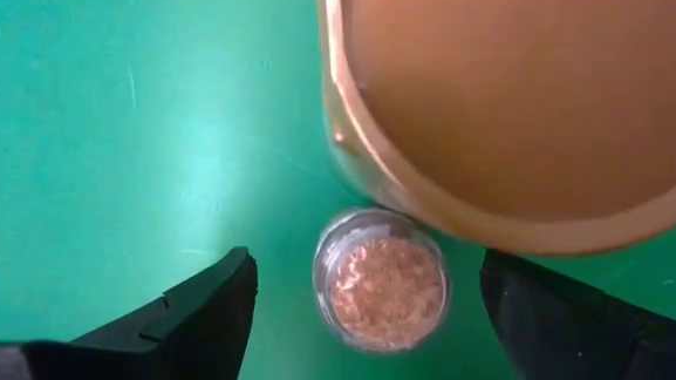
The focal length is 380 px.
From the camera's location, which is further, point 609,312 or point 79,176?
point 79,176

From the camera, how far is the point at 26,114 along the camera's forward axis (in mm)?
149

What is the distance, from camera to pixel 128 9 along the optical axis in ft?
0.492

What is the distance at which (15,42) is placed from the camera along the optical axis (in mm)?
148

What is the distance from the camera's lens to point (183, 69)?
151 mm

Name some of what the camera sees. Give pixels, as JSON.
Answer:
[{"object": "small glass jar", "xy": [380, 278]}]

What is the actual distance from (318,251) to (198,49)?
9.4cm

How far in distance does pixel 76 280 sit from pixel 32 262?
1.9cm

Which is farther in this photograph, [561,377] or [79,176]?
[79,176]

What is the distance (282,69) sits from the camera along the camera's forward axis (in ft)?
0.503

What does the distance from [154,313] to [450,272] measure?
0.401 feet

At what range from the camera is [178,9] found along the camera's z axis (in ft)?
0.495

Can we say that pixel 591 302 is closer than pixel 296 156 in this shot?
Yes

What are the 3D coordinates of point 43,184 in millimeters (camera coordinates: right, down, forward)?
(-119, -2, 150)

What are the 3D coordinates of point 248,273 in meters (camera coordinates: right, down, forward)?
(-0.022, 0.021, 0.094)

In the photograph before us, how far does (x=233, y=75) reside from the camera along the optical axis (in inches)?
6.00

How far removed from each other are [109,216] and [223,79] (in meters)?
0.072

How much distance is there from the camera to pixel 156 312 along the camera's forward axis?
0.066 m
